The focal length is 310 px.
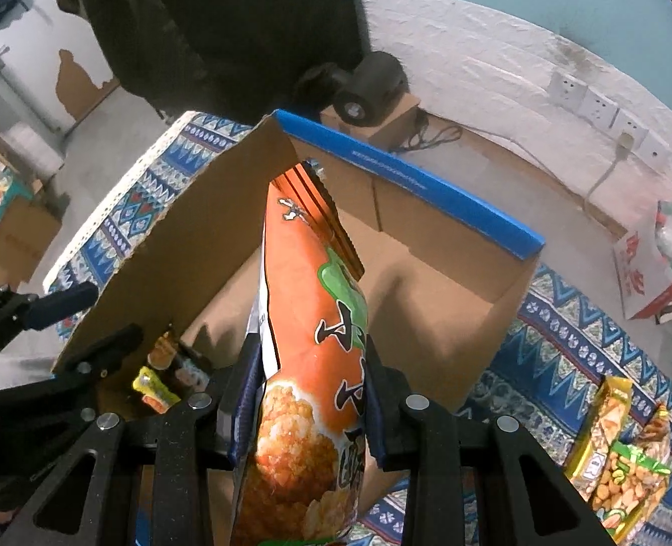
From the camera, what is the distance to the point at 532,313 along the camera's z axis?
22.5cm

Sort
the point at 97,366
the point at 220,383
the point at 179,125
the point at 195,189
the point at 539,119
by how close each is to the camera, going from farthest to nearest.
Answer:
the point at 539,119, the point at 179,125, the point at 195,189, the point at 97,366, the point at 220,383

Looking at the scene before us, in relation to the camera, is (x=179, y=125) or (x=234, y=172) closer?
(x=234, y=172)

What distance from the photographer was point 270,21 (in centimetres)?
46.4

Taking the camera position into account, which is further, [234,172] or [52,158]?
[52,158]

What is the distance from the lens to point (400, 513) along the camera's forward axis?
0.593 ft

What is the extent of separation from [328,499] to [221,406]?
0.135 ft

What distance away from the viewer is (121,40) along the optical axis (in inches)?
15.06

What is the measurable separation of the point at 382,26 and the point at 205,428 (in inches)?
35.61

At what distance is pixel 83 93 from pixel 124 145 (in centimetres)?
108.3

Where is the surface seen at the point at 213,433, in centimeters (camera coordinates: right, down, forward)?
(-3.1, 4.2, 6.8)

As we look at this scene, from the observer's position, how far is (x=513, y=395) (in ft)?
0.67

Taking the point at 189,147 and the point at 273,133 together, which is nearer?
the point at 273,133

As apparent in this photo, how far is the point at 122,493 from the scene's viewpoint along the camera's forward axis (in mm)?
44

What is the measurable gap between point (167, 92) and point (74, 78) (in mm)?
1883

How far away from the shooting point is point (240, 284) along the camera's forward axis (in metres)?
0.30

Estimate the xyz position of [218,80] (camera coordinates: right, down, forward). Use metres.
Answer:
(-0.222, -0.377, 0.487)

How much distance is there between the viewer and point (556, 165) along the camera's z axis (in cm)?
62.7

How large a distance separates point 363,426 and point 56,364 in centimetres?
25.2

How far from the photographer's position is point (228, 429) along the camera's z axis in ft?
0.22

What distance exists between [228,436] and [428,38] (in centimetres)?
85.1

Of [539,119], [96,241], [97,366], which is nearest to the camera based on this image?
[97,366]

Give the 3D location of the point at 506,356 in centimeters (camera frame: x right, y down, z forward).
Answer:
(13.9, 6.7, 21.8)
